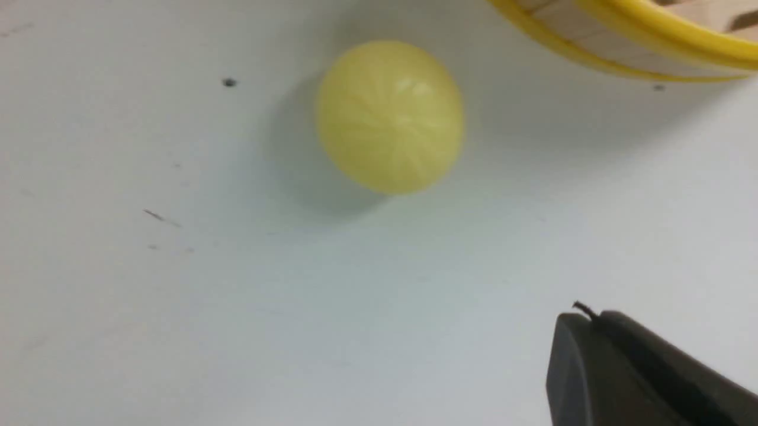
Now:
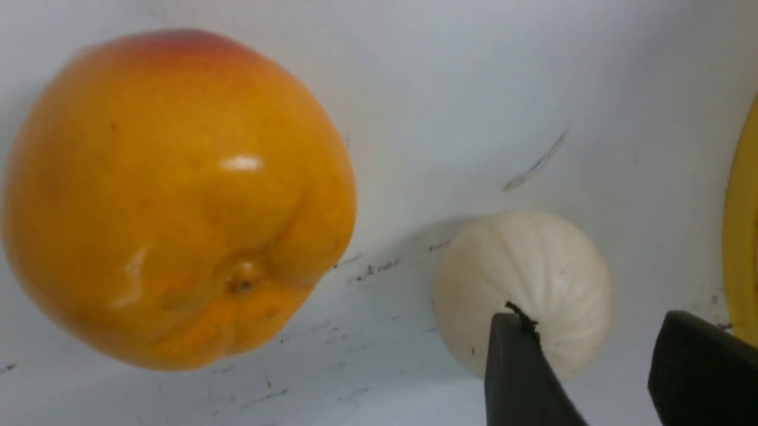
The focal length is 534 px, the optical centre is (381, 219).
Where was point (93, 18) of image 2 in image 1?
out of view
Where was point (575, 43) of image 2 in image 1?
out of view
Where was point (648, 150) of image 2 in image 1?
out of view
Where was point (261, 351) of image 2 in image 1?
out of view
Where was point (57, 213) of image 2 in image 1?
out of view
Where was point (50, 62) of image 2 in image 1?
out of view
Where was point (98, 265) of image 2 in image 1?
out of view
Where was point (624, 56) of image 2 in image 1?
out of view
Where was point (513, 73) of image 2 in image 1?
out of view
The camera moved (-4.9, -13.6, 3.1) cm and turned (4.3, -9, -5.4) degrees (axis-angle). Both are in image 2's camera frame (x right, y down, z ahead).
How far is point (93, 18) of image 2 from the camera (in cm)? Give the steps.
Match in image 1: out of view, so can't triangulate
Depth by eye ≈ 17.2 cm
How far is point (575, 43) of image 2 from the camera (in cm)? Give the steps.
Match in image 1: out of view, so can't triangulate
Depth by eye ≈ 16.4 cm
